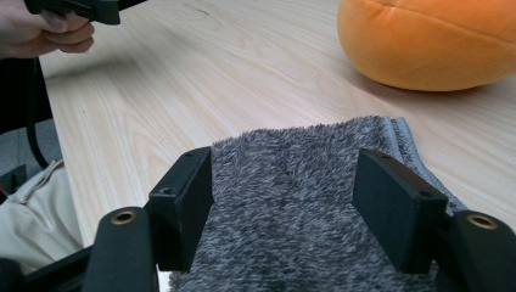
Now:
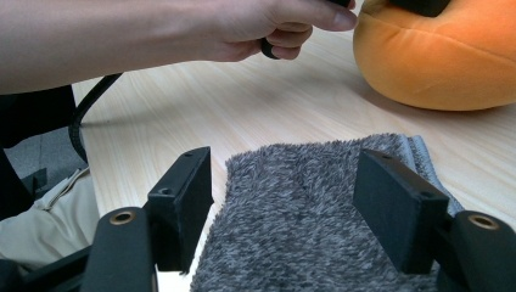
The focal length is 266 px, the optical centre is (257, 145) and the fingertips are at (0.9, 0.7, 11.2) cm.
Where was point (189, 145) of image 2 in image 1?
[169, 134]
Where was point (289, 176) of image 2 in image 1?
[271, 162]
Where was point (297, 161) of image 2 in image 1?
[280, 146]
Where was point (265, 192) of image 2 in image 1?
[247, 179]
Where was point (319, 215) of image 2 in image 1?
[302, 201]
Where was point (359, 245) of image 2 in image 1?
[343, 228]
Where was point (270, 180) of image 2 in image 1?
[252, 166]
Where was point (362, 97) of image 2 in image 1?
[345, 81]
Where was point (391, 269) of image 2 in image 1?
[374, 251]
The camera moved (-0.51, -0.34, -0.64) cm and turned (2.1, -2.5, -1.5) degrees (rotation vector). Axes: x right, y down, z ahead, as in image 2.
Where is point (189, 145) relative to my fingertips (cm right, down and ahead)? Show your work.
Same point in image 1: (169, 134)
Lens distortion: small
Without the rotation = (169, 134) rotated by (-2.1, 2.5, 1.5) degrees = (182, 142)
Shift in x = 182 − 189 = -7 px, too small to triangulate
Depth ≈ 25.8 cm
Right of the camera = (x − centre x) × depth ÷ focal length = (189 − 257) × 25.8 ÷ 266 = -6.6 cm
Down from the camera = (y − centre y) × depth ÷ focal length = (145 − 145) × 25.8 ÷ 266 = 0.0 cm
From the fingertips = (right, down, depth) − fingertips = (-6.6, 0.0, 25.8) − (0.9, 0.7, 11.2) = (-7.5, -0.7, 14.6) cm
Would closing now pinch that exact spot? no
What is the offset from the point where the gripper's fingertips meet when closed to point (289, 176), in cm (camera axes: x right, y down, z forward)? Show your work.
Same point in image 1: (271, 162)
Lens distortion: small
Without the rotation = (271, 162) rotated by (-2.1, 2.5, 1.5) degrees = (282, 172)
Shift in x = 282 − 289 = -7 px, too small to triangulate
Depth ≈ 18.3 cm
Right of the camera = (x − centre x) × depth ÷ focal length = (289 − 257) × 18.3 ÷ 266 = 2.2 cm
Down from the camera = (y − centre y) × depth ÷ focal length = (176 − 145) × 18.3 ÷ 266 = 2.1 cm
From the fingertips = (right, down, depth) − fingertips = (2.2, 2.1, 18.3) − (0.9, 0.7, 11.2) = (1.3, 1.4, 7.1) cm
Would closing now pinch that exact spot? no
